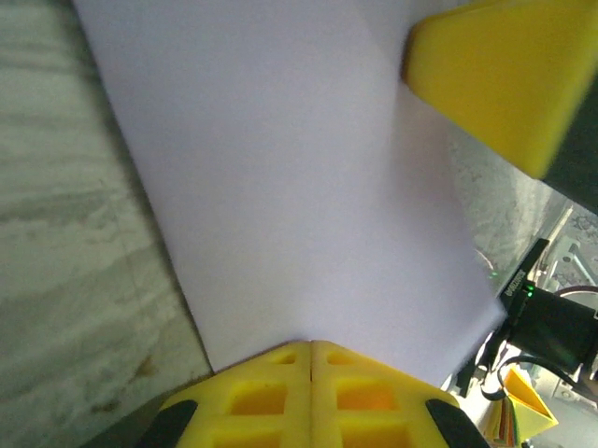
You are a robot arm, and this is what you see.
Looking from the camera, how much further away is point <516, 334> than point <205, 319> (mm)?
263 mm
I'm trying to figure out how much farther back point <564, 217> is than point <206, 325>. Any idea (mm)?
436 mm
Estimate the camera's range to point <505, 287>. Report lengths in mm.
338 mm
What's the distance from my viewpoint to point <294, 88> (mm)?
66 mm
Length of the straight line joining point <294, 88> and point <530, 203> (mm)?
281 mm
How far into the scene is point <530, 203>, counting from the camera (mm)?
283 mm
